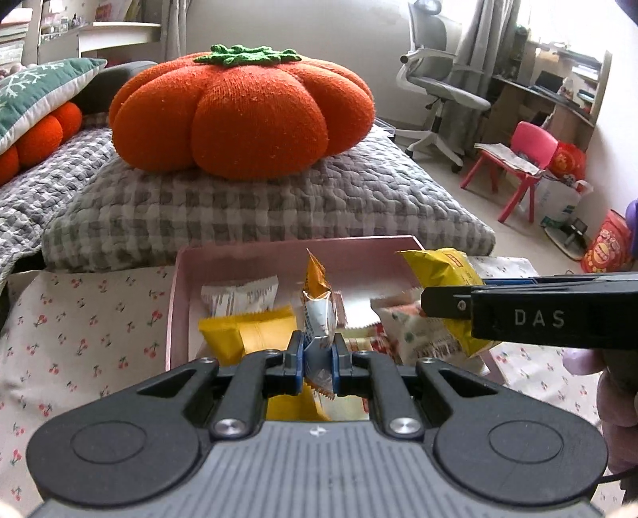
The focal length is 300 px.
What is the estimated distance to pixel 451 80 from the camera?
5.256 feet

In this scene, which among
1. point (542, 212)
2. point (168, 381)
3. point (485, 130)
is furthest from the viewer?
point (485, 130)

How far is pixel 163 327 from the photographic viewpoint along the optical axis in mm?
248

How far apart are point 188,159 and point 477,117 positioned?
216.4 centimetres

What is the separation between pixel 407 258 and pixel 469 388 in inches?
4.85

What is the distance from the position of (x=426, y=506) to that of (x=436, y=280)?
0.500ft

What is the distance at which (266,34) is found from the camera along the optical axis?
58.28 inches

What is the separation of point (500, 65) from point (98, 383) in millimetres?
2648

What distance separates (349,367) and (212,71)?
13.44 inches

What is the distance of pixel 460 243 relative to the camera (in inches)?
15.32

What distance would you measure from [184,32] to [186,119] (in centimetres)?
183.7

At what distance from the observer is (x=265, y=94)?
0.813 feet

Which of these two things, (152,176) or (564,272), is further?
(564,272)

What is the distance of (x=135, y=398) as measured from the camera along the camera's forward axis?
0.06m

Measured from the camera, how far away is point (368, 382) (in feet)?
0.30

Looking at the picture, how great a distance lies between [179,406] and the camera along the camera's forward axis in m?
0.06

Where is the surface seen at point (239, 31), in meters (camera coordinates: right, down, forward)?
(-0.506, -1.567, 1.423)

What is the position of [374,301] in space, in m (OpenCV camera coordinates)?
(0.048, 0.025, 0.240)

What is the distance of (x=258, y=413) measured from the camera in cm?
6.7

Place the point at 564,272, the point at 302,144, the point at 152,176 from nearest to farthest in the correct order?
the point at 302,144, the point at 152,176, the point at 564,272

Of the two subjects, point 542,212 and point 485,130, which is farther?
point 485,130

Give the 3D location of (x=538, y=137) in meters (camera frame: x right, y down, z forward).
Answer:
(1.179, -0.710, 1.127)

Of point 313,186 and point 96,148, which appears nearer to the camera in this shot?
point 313,186
